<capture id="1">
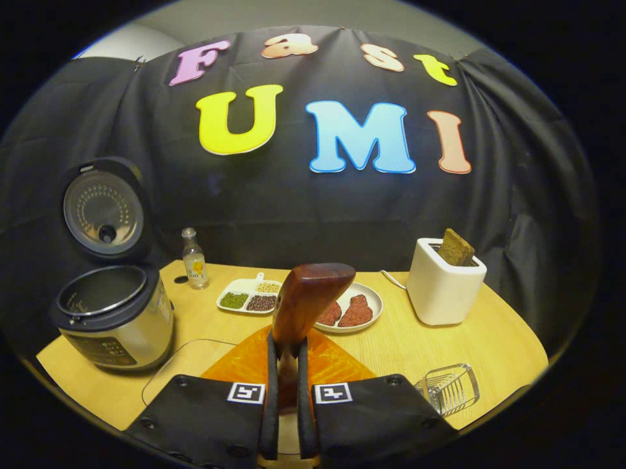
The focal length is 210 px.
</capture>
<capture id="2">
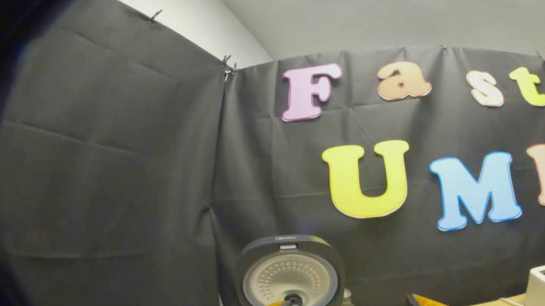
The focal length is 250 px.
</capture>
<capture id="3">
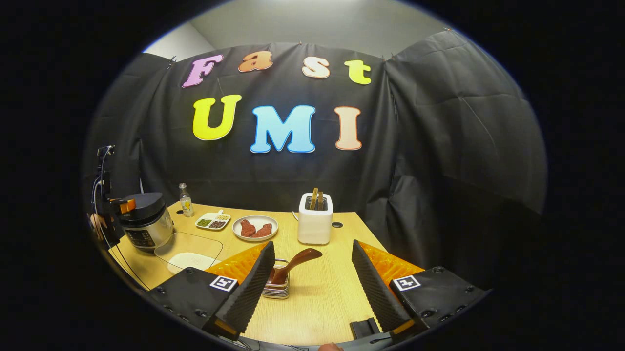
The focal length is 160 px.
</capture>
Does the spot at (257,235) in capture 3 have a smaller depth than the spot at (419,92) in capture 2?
yes

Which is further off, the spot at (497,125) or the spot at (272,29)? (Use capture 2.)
the spot at (272,29)

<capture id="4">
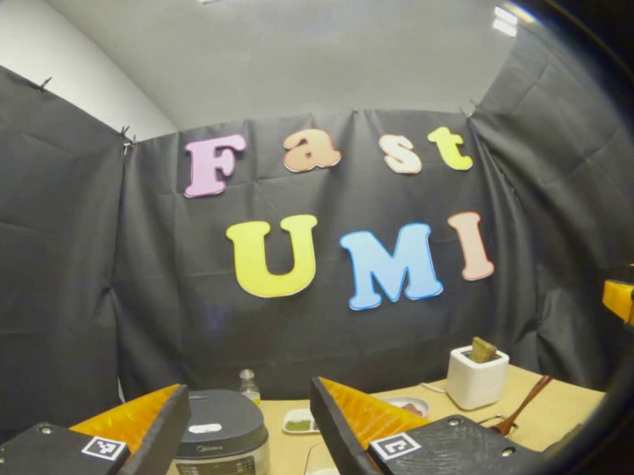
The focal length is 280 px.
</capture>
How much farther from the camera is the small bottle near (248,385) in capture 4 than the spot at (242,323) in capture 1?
25.6 centimeters

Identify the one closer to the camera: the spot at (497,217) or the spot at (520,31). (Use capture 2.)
the spot at (497,217)

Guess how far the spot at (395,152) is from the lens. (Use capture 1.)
63.6 centimeters

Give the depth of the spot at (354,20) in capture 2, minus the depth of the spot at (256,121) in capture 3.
151.5 centimeters

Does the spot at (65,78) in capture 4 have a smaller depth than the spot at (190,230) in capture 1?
no

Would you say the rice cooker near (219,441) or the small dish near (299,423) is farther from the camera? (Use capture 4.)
the small dish

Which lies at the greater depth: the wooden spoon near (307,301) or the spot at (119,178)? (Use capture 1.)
the spot at (119,178)

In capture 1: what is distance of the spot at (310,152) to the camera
64.8 centimeters

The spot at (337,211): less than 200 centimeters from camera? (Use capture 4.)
yes

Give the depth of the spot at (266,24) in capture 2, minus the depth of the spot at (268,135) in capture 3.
183.5 centimeters

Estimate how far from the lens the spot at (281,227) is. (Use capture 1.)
71.4 centimeters

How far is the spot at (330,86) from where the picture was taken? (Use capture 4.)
251.6 centimeters

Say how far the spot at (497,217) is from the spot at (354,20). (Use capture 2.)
268.8 centimeters

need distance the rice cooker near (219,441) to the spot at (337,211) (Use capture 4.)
94.3 centimeters

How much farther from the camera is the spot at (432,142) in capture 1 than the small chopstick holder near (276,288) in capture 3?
38.5 centimeters

